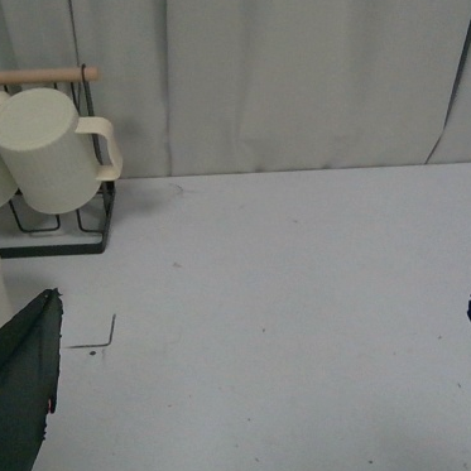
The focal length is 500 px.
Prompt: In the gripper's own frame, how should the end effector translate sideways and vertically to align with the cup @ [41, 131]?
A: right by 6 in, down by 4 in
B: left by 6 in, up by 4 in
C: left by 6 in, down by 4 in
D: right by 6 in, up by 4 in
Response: C: left by 6 in, down by 4 in

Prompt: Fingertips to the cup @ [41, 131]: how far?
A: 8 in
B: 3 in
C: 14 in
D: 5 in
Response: C: 14 in

